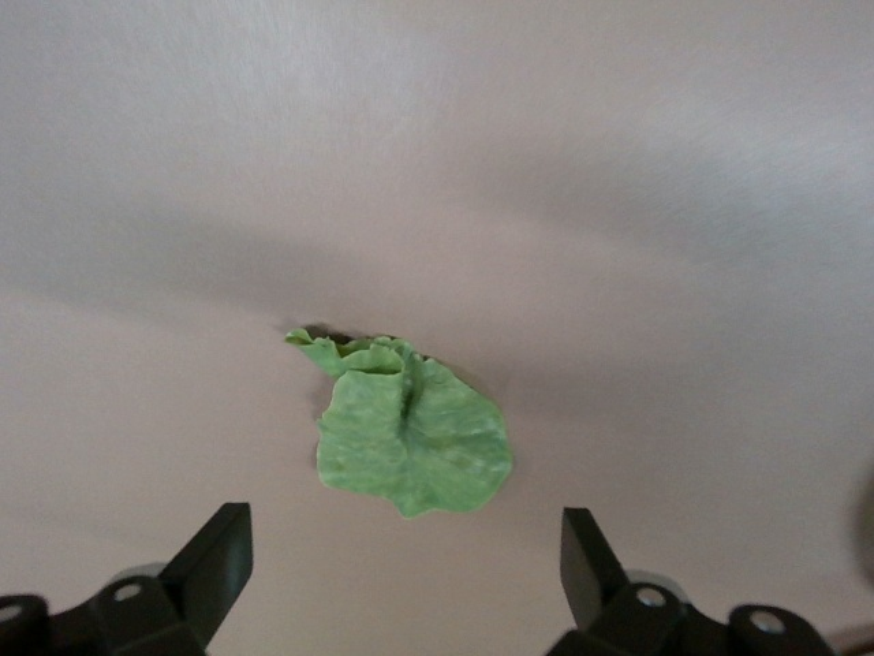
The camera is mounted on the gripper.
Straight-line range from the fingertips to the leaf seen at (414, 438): 5 inches.
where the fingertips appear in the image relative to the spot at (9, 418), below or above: Below.
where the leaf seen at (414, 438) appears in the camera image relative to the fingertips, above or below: Above.
